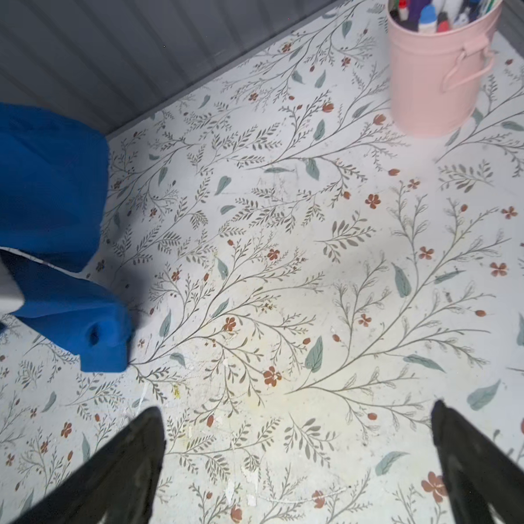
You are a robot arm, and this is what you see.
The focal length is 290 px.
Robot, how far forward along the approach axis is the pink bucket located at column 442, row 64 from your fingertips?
237mm along the approach axis.
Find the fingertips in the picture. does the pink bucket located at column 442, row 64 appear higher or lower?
The pink bucket located at column 442, row 64 is higher in the picture.
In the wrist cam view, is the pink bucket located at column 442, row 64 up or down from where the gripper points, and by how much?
Go 114mm up.
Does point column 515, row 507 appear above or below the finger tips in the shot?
In the shot, point column 515, row 507 is below the finger tips.
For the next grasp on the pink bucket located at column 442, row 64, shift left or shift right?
Right.
